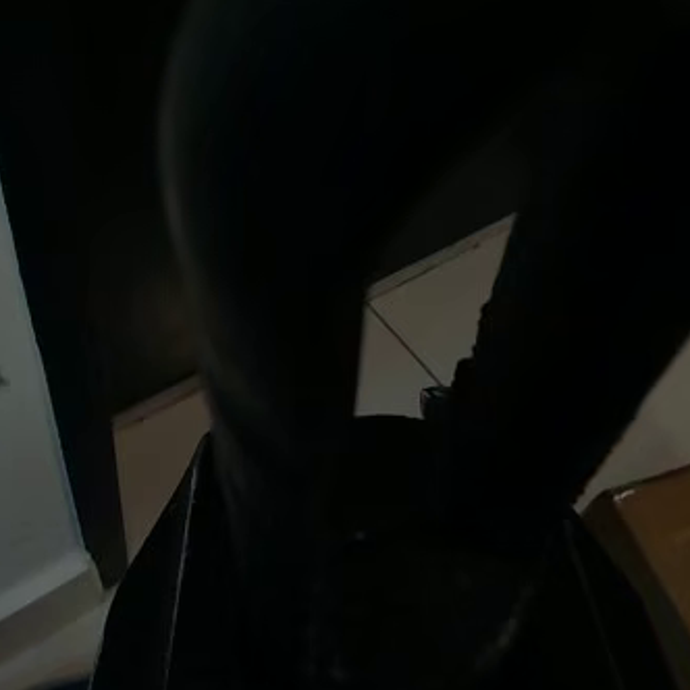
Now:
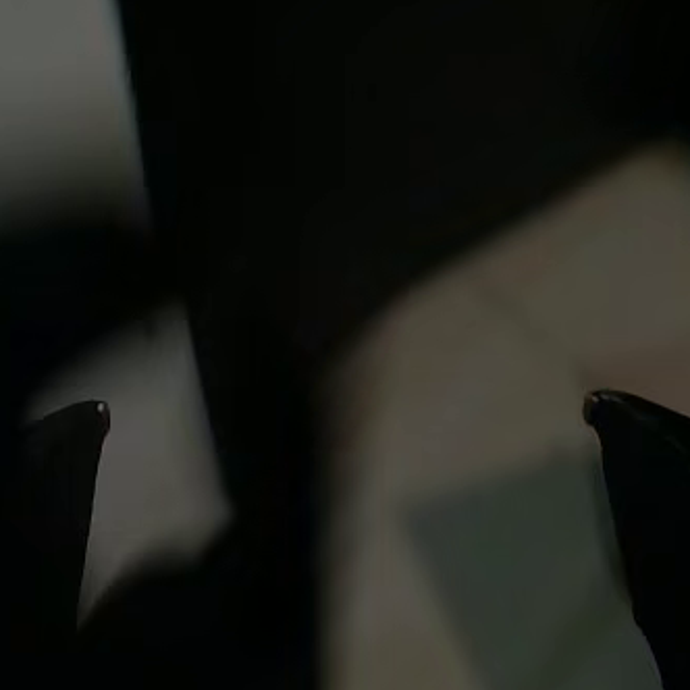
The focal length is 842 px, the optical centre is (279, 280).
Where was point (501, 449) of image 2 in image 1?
hidden
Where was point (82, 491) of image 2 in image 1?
on the gripper
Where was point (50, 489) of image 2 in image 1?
on the gripper
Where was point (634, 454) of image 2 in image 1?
on the gripper
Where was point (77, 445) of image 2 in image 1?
on the gripper
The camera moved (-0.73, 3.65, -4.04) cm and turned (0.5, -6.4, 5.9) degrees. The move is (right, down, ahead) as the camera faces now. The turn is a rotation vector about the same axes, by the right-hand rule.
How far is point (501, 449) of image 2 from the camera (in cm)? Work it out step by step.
Match in image 1: hidden, so can't triangulate
Estimated depth ≈ 82.8 cm
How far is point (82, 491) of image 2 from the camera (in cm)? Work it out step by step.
Match in image 1: it moves with the camera, so can't triangulate
Estimated depth ≈ 10.4 cm
